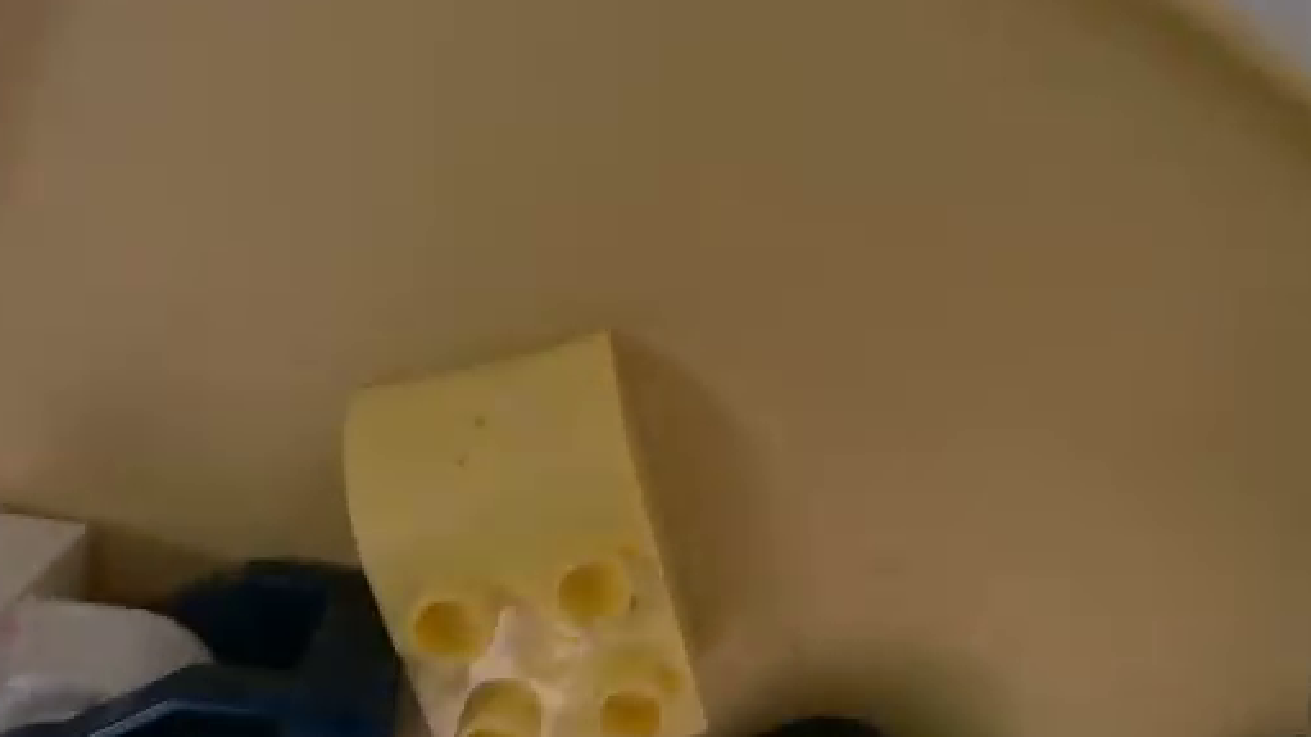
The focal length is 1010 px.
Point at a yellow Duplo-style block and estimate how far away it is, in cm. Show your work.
Pixel: (511, 555)
Opposite edges: (379, 600), (653, 532)
Size in pixels = √((653 - 379)² + (600 - 532)²) = 282 px
Physical size ≈ 3.3 cm
Distance = focal length × physical size / size in pixels = 1010 × 3.3 / 282 = 11.8 cm
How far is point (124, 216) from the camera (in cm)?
12.0
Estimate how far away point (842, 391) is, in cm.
13.9
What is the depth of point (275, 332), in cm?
12.6
